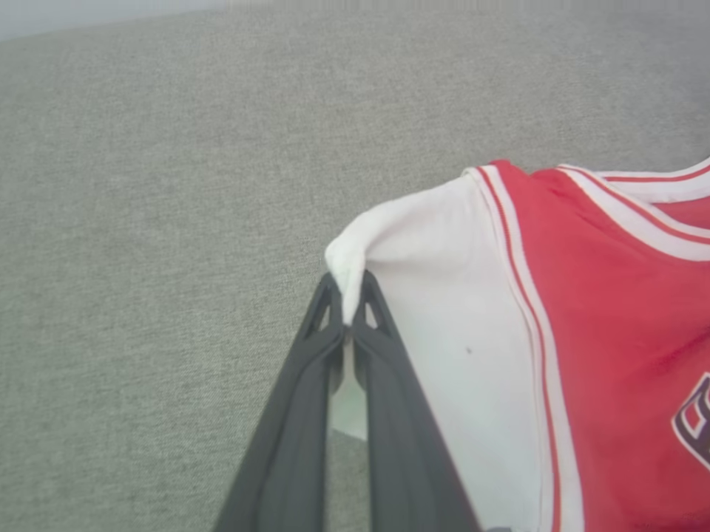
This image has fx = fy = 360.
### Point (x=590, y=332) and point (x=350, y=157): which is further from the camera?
point (x=350, y=157)

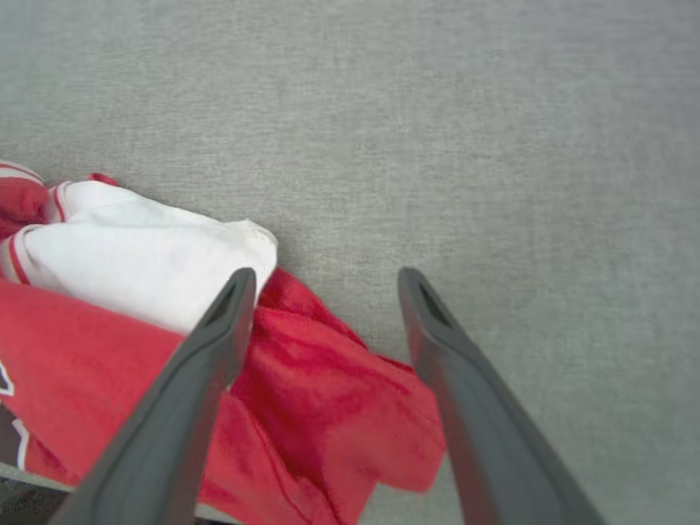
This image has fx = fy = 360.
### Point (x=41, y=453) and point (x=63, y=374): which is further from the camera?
point (x=41, y=453)

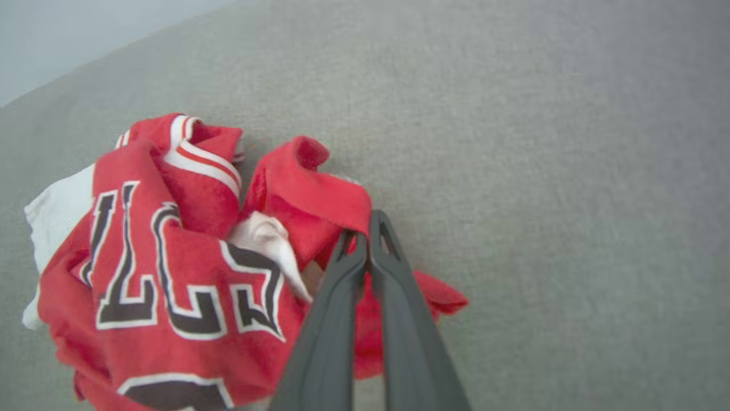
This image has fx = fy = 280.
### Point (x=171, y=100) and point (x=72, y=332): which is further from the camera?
point (x=171, y=100)

